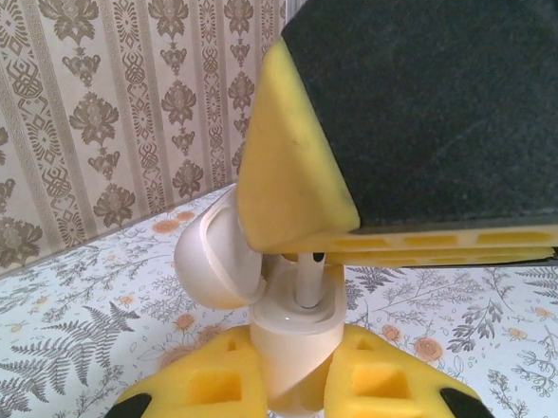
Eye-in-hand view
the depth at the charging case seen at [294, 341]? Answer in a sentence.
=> It's 71 millimetres away.
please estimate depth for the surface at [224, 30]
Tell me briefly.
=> Maybe 641 millimetres.
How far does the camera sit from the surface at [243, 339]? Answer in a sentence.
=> It's 79 millimetres away.
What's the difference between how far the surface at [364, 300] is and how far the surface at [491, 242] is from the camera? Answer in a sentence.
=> It's 381 millimetres deeper.
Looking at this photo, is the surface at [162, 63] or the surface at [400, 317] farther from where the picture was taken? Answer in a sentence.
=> The surface at [162, 63] is further.
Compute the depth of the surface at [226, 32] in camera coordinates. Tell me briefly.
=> Approximately 645 millimetres.
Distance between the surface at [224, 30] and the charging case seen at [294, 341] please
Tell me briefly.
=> About 667 millimetres, straight-line.
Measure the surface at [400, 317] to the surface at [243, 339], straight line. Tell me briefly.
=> About 370 millimetres apart.
